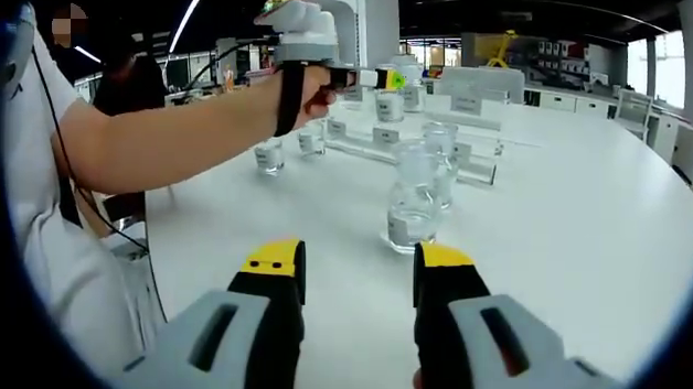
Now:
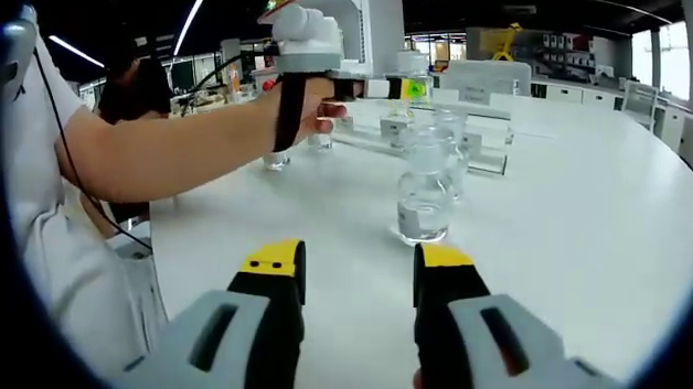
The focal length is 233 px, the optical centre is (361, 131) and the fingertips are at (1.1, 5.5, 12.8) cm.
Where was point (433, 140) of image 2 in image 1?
[422, 155]
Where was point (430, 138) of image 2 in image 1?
[420, 152]
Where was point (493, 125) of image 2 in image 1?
[484, 133]
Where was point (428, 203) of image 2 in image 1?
[417, 212]
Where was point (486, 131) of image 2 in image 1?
[476, 140]
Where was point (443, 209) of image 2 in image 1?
[431, 218]
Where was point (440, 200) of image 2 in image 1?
[429, 209]
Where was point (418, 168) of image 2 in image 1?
[407, 179]
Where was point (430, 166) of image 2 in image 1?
[419, 179]
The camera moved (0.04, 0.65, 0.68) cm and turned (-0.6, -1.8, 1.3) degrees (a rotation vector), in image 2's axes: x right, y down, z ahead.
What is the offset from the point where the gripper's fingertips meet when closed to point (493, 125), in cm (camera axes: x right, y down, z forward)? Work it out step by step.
Same point in image 1: (484, 133)
Lens distortion: too large to triangulate
Depth ~ 28.3 cm
Right of the camera ~ 18.2 cm
Down from the camera ~ -0.9 cm
Offset = (right, down, depth) - fingertips = (18.2, -0.9, 28.3) - (1.1, 5.5, 12.8) = (17.1, -6.4, 15.5) cm
Between the fingers? no
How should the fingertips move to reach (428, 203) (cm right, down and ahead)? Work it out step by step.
Same point in image 1: (417, 212)
Lens distortion: small
Corrected for the turn = (417, 212) rotated by (0.6, 1.8, -1.3) degrees = (426, 209)
Parallax in y = 209 - 203 = 6 px, too small to triangulate
Depth ~ 15.9 cm
Right of the camera ~ 4.9 cm
Down from the camera ~ 5.2 cm
Offset = (right, down, depth) - fingertips = (4.9, 5.2, 15.9) - (1.1, 5.5, 12.8) = (3.8, -0.3, 3.1) cm
Between the fingers? no
